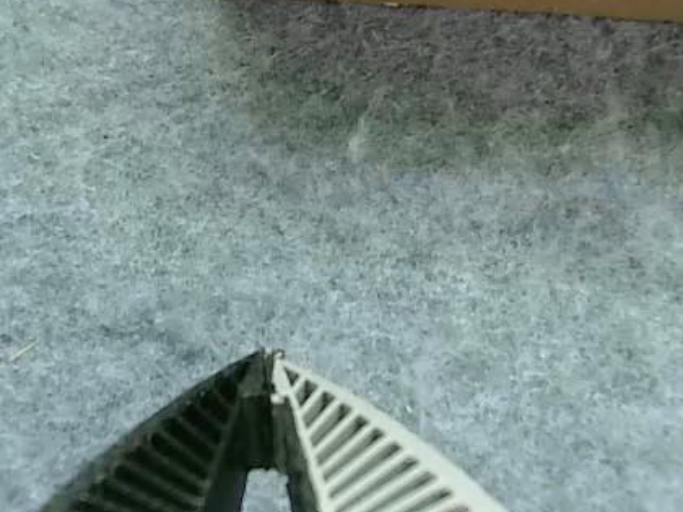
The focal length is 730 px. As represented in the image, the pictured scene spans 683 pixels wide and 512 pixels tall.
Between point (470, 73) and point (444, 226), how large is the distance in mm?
36

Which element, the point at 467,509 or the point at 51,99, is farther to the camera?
the point at 51,99

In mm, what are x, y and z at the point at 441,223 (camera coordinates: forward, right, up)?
(158, 21, 7)

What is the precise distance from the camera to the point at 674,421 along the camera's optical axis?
0.151 meters

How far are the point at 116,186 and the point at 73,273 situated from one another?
2.1 cm

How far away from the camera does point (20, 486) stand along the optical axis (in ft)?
0.459

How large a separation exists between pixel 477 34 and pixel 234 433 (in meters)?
0.106

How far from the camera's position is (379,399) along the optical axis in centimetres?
14.8

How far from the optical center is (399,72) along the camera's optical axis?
16.5 cm

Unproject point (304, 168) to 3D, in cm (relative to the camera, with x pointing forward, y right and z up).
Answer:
(15.8, -0.8, 1.9)

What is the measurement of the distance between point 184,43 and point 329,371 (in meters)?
0.079

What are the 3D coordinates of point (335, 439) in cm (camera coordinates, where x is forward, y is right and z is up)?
(10.6, -0.1, -2.7)

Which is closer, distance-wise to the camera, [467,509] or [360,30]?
[467,509]

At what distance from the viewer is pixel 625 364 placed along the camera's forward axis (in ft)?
0.502

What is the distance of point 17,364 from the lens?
145mm

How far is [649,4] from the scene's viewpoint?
0.542 feet

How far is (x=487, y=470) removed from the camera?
5.76 inches

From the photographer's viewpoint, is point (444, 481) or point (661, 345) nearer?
point (444, 481)

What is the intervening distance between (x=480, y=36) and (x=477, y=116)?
0.76 inches

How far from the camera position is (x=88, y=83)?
0.523 ft

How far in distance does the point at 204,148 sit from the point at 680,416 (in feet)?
0.370
